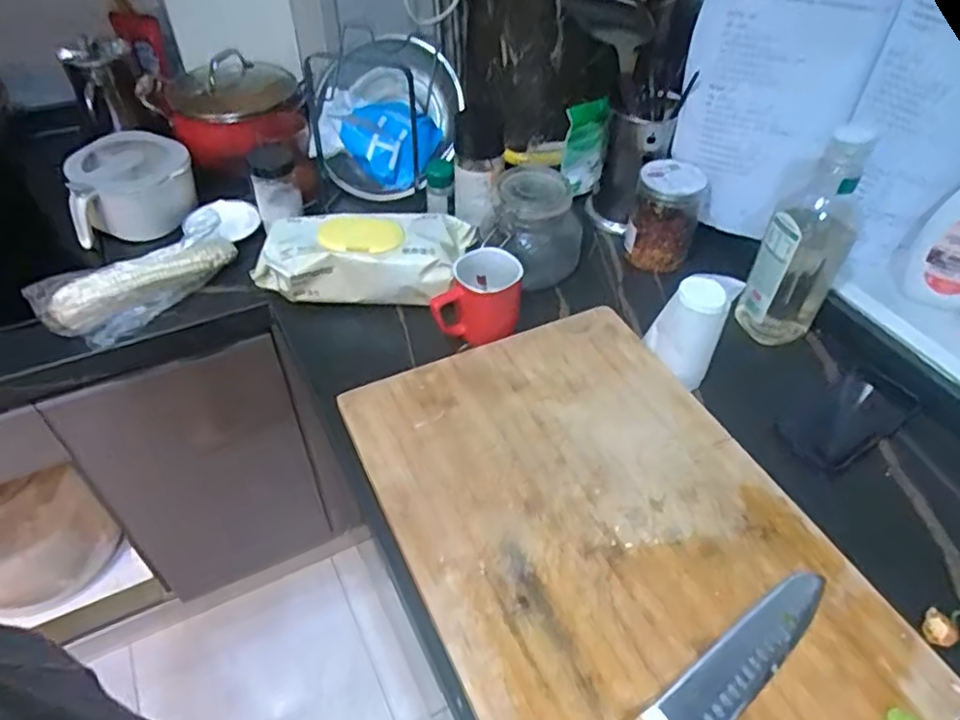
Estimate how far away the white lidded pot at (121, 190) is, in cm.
89.2
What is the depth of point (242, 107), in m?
0.892
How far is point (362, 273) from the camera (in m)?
0.758
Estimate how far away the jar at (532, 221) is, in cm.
80.0
